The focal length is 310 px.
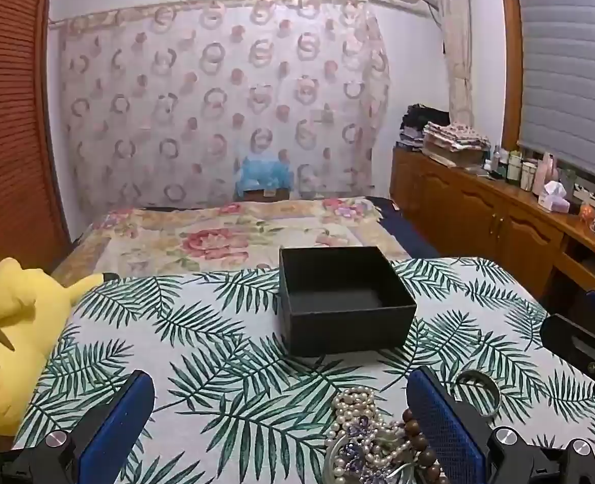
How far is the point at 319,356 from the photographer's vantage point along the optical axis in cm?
30.1

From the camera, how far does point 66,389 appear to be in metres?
0.229

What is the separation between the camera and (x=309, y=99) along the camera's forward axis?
2018mm

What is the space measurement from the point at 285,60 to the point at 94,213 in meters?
1.728

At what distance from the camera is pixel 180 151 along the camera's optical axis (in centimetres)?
197.0

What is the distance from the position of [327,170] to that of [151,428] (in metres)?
2.150

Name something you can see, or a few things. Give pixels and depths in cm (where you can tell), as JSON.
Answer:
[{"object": "silver bangle", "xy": [480, 390]}, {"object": "yellow plush toy", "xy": [0, 344]}, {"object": "brown wooden bead bracelet", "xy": [426, 457]}, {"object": "open black box", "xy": [345, 301], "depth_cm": 38.4}, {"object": "pearl necklace", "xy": [355, 408]}, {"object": "floral cover", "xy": [230, 237], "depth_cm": 122.9}]

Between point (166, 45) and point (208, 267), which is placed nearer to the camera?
point (208, 267)

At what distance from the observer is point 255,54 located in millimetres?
1824

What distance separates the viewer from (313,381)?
273 millimetres

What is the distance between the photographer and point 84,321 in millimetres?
322

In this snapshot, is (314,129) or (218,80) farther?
(314,129)

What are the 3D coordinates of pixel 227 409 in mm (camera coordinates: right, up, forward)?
(-60, -143, 238)

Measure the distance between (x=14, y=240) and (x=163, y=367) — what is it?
948 millimetres

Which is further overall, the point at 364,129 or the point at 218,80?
the point at 364,129

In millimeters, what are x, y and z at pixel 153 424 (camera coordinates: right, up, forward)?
(-122, -152, 214)

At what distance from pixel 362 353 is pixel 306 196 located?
2.012m

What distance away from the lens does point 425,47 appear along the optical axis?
6.392 feet
